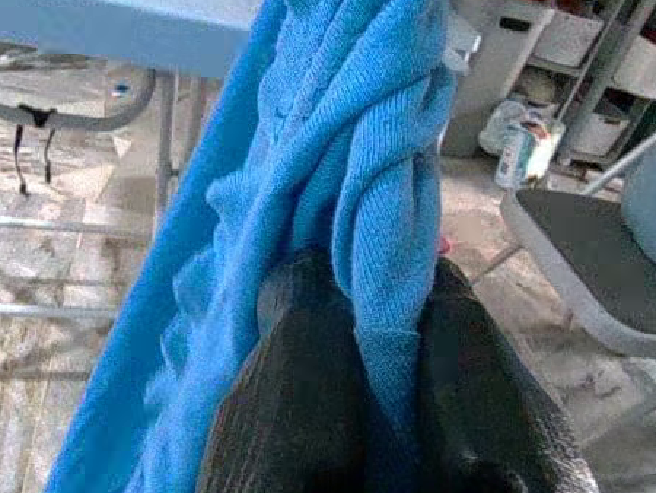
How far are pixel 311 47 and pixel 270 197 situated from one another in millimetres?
24

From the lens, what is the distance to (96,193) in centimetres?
126.8

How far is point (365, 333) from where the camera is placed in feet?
0.22

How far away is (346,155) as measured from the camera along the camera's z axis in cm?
8.1

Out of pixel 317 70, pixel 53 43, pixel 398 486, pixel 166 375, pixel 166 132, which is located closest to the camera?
pixel 398 486

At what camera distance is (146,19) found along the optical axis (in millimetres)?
383

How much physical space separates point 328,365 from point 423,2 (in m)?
0.05

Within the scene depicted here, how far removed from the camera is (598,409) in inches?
45.40

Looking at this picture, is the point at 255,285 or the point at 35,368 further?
the point at 35,368

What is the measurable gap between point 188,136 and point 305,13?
74.2 cm

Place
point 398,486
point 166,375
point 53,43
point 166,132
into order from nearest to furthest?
point 398,486
point 166,375
point 53,43
point 166,132

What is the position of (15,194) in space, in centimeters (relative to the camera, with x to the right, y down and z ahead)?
(-64.9, -10.7, 120.6)

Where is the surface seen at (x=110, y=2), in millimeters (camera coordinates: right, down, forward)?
(-139, -155, 373)

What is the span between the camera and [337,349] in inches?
2.57

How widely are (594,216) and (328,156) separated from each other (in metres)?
1.01

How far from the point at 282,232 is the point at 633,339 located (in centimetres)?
82.1

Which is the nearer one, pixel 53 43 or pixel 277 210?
pixel 277 210

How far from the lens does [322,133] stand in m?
0.08

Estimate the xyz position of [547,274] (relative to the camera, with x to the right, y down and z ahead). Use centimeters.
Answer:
(33.2, 4.4, 88.9)

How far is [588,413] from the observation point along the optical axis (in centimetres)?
113.6

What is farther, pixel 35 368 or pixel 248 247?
pixel 35 368

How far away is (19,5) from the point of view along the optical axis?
365mm

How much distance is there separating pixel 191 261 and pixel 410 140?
7.0 centimetres
